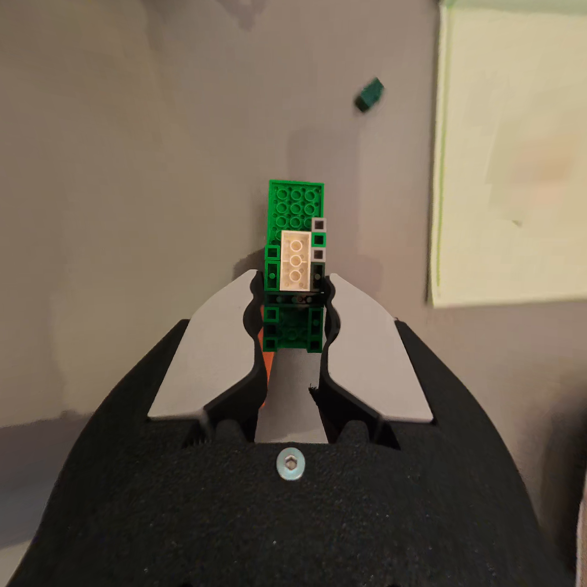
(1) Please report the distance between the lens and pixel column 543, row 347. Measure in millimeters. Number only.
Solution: 201
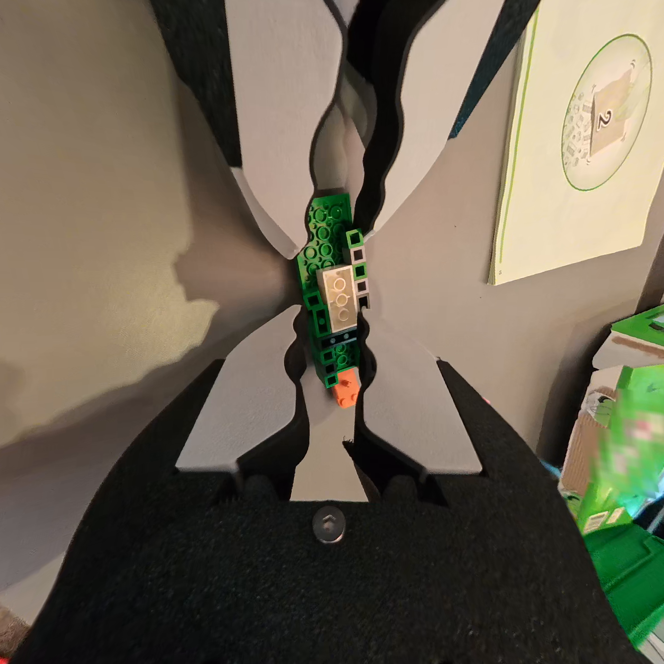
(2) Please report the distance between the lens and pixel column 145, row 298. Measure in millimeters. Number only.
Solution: 128
